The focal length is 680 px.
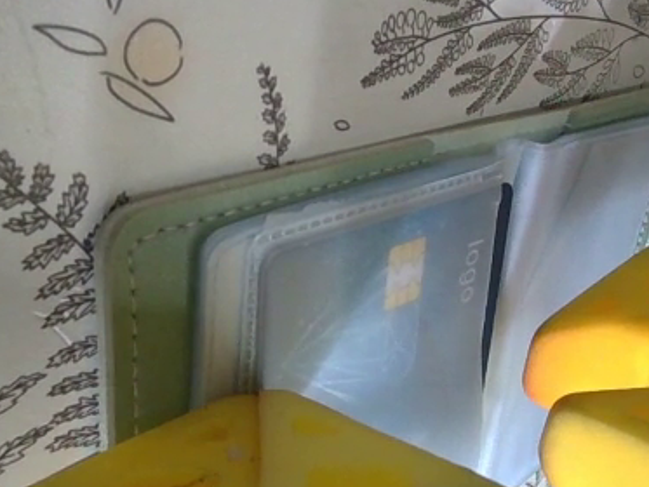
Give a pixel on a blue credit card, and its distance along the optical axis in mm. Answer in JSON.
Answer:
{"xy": [381, 315], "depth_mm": 110}

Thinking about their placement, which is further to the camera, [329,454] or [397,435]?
[397,435]

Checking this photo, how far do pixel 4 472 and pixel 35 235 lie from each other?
0.098ft

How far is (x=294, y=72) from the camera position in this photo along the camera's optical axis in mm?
86

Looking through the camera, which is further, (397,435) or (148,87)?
(397,435)

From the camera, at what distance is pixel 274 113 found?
86 mm

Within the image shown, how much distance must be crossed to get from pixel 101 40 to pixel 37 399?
4.2cm

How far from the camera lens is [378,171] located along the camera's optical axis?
0.104 m

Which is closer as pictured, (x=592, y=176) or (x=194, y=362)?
(x=194, y=362)

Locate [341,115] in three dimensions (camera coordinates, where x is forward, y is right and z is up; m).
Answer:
(0.096, 0.002, 0.018)

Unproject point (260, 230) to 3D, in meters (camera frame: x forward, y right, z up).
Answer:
(0.086, -0.008, 0.002)

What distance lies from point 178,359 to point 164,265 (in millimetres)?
14

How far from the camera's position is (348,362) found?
10.8 cm

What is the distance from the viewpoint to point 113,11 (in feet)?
0.212

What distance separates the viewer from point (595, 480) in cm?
10.7

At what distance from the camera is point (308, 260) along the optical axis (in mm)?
94

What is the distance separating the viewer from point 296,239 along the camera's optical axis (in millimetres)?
91

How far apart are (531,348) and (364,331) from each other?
0.040 metres
